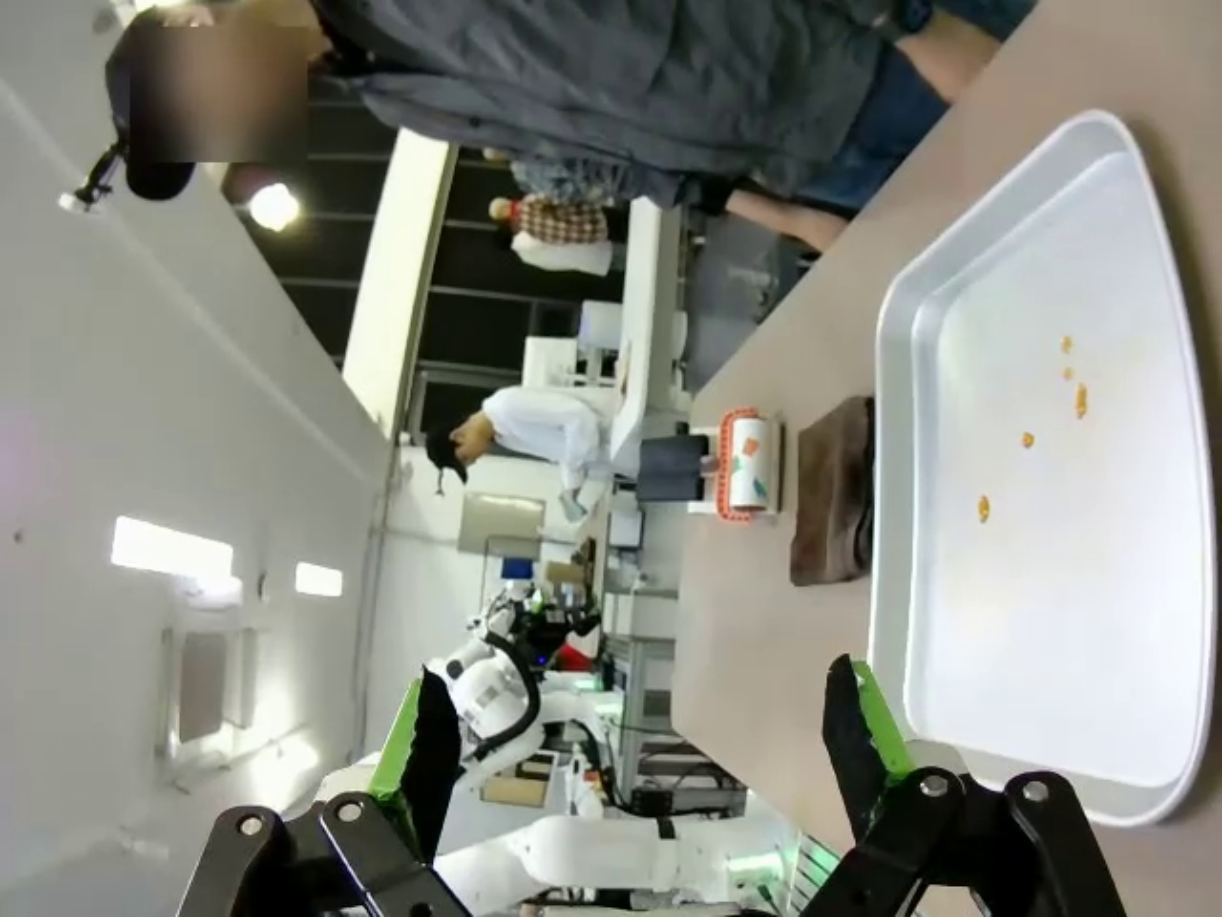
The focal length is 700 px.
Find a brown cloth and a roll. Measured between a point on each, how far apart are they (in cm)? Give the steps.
Brown cloth: at (833, 539), depth ≈ 60.3 cm
Roll: at (749, 434), depth ≈ 78.3 cm
Difference in the image plane ≈ 11.2 cm
Depth difference = 78.3 - 60.3 = 18.0 cm
Total distance = sqrt(difference in the image plane^2 + depth difference^2) = sqrt(11.2^2 + 18.0^2) = 21.2 cm
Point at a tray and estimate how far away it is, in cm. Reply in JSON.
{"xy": [1041, 631], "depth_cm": 33.1}
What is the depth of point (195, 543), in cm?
272.7
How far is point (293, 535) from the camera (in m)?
4.08
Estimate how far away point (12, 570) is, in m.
1.45
